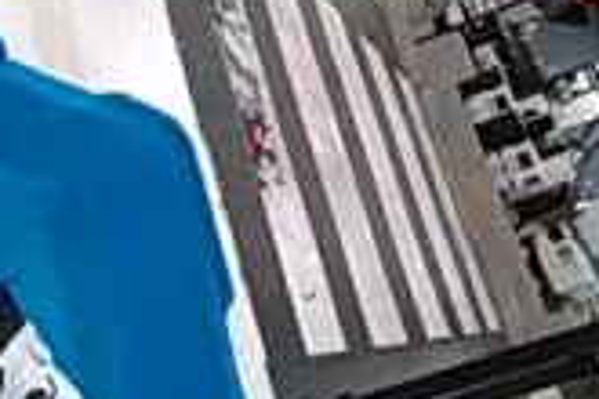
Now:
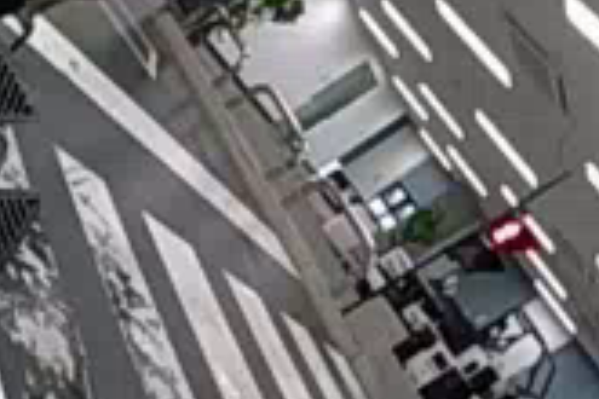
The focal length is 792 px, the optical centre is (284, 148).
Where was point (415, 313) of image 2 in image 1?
[487, 54]
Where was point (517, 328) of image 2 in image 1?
[585, 83]
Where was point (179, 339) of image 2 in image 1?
[264, 44]
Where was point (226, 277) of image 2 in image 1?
out of view
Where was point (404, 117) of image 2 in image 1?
out of view
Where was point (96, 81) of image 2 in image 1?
out of view
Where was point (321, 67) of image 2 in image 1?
out of view
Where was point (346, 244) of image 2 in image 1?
out of view
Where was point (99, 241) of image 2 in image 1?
out of view
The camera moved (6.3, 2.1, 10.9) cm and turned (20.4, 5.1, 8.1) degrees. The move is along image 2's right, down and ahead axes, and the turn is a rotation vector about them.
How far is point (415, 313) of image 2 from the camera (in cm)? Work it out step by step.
Match in image 1: (487, 54)
Lens distortion: small
Without the rotation = (487, 54) rotated by (-20.4, -5.1, -8.1) degrees = (420, 315)
Parallax in x = 420 - 415 = 5 px, too small to triangulate
Depth by eye ~ 767.3 cm
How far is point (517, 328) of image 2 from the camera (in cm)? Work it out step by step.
Match in image 1: (585, 83)
Lens distortion: small
Without the rotation = (585, 83) rotated by (-20.4, -5.1, -8.1) degrees = (521, 330)
Parallax in x = 521 - 517 = 4 px, too small to triangulate
Depth by eye ~ 775.8 cm
